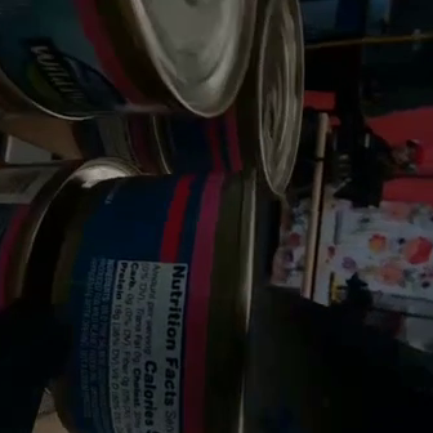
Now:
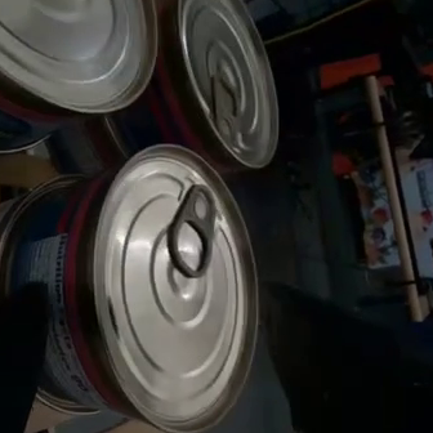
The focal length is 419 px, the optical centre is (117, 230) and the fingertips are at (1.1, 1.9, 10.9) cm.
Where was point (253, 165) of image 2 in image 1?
[272, 189]
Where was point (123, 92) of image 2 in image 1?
[213, 97]
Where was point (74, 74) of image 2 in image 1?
[186, 68]
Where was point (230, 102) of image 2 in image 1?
[269, 122]
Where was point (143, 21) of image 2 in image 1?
[239, 32]
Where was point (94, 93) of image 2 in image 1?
[196, 94]
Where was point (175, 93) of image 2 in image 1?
[236, 106]
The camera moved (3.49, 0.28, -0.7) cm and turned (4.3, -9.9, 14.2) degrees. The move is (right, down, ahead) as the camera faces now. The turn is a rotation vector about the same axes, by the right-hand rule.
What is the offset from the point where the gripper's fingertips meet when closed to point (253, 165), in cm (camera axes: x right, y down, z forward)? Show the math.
Match in image 1: (272, 189)
Lens distortion: small
With the camera's turn undone = (272, 189) rotated by (-4.3, 9.9, -14.2) degrees = (346, 170)
Parallax in x = 346 - 253 = 93 px
Pixels from centre = 346 - 117 = 229 px
Depth = (focal length * move right - pixels from centre * move ahead) / parallax = (419 * 3.49 - 229 * (-0.7)) / 93 = (1462.31 - (-160.3)) / 93 = 1622.61 / 93 = 17.4 cm
Right of the camera = (x - centre x) * depth / focal length = (253 - 117) * 17.4 / 419 = 5.6 cm
Down from the camera = (y - centre y) * depth / focal length = (165 - 230) * 17.4 / 419 = -2.7 cm
From the fingertips = (right, down, depth) - fingertips = (5.6, -2.7, 17.4) - (1.1, 1.9, 10.9) = (4.5, -4.6, 6.5) cm
Is that point where the fingertips would close? no
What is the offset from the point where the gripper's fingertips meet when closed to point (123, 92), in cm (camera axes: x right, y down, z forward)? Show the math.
Match in image 1: (213, 97)
Lens distortion: small
With the camera's turn undone = (213, 97) rotated by (-4.3, 9.9, -14.2) degrees = (256, 96)
Parallax in x = 256 - 123 = 133 px
Pixels from centre = 256 - 117 = 139 px
Depth = (focal length * move right - pixels from centre * move ahead) / parallax = (419 * 3.49 - 139 * (-0.7)) / 133 = (1462.31 - (-97.3)) / 133 = 1559.61 / 133 = 11.7 cm
Right of the camera = (x - centre x) * depth / focal length = (123 - 117) * 11.7 / 419 = 0.2 cm
Down from the camera = (y - centre y) * depth / focal length = (92 - 230) * 11.7 / 419 = -3.9 cm
From the fingertips = (right, down, depth) - fingertips = (0.2, -3.9, 11.7) - (1.1, 1.9, 10.9) = (-0.9, -5.8, 0.8) cm
Is that point where the fingertips would close? no
